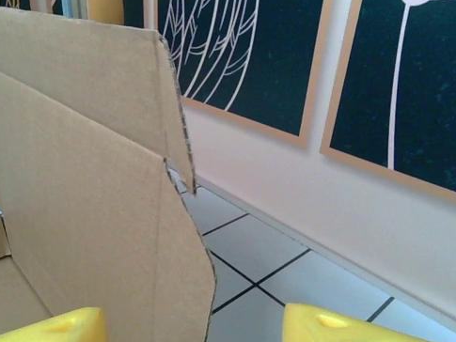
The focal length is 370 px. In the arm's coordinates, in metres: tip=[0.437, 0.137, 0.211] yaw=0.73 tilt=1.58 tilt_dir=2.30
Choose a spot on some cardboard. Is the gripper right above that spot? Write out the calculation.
Cardboard: pixel (74, 116)
Going straight down, the gripper lands: below the picture
Error right in the picture ≈ -0.062 m
Error up in the picture ≈ 0.124 m
Picture right, in the arm's axes = (cos(yaw), sin(yaw)) = (cos(0.73), sin(0.73)) = (0.745, 0.667)
Picture up, in the arm's axes = (-sin(yaw), cos(yaw)) = (-0.667, 0.745)
Move = error right × picture right + error up × picture up = -0.062 × (0.745, 0.667) + 0.124 × (-0.667, 0.745) = (-0.129, 0.051) m
New position = tip + move = (0.437, 0.137) + (-0.129, 0.051) = (0.308, 0.188) m
Distance to move = √((-0.129)² + 0.051²) = 0.139 m
Lined up (within 0.02 m)? 0.139 ≥ 0.02, so no
